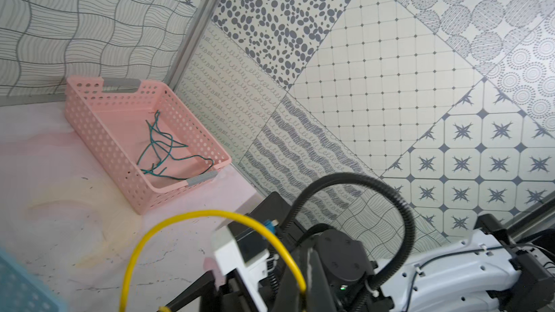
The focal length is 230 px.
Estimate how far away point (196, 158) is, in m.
0.605
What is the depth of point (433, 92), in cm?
56.0
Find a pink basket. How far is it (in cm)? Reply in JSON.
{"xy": [113, 139], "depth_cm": 40.3}
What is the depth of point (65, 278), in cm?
30.9
